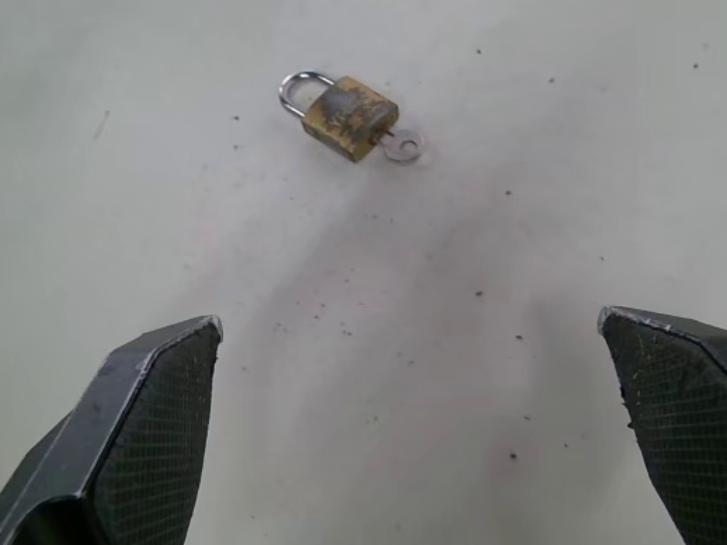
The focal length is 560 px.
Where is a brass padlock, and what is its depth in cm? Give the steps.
Position in the image: (351, 117)
Edges: (333, 148), (368, 89)
Apparent size = sqrt((368 - 333)^2 + (148 - 89)^2) = 69 px
Actual size ≈ 1.9 cm
Distance from the camera = focal length * actual size / apparent size = 560 * 1.9 / 69 = 15.4 cm
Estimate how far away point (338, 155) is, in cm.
15.1
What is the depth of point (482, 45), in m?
0.157
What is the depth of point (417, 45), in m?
0.161
